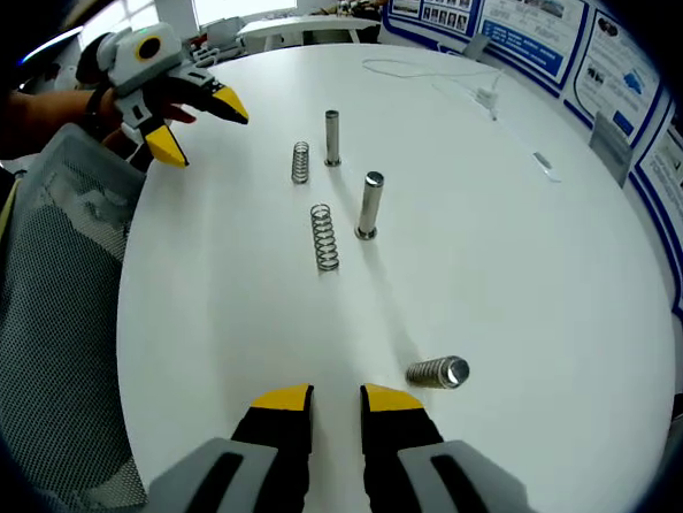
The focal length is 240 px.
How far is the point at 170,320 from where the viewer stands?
0.490 feet

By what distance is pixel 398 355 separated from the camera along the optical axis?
0.474 feet

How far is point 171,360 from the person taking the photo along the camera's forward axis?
134mm

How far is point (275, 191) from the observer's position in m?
0.21

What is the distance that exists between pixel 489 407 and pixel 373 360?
9.6 cm

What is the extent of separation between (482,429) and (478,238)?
15.7 cm

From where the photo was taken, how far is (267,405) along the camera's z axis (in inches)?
3.28

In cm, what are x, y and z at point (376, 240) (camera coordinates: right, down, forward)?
(2.7, -1.2, 18.7)

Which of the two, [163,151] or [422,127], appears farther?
[422,127]

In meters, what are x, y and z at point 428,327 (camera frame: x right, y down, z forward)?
(0.060, 0.048, 0.154)

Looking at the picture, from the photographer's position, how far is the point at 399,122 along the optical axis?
281 mm

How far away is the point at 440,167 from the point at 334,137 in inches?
4.75

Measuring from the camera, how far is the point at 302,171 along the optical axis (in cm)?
21.2

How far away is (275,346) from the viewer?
0.477 feet

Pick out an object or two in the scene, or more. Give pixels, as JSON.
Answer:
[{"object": "mesh chair", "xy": [59, 334]}]

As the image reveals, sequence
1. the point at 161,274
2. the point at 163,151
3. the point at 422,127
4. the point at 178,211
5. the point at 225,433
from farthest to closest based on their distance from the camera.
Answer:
the point at 422,127 > the point at 178,211 > the point at 161,274 > the point at 163,151 > the point at 225,433

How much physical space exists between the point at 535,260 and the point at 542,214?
82mm

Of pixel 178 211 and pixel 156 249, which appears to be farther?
pixel 178 211
